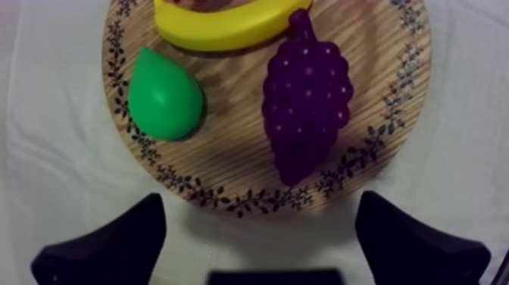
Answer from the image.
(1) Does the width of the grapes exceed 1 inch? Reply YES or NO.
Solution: YES
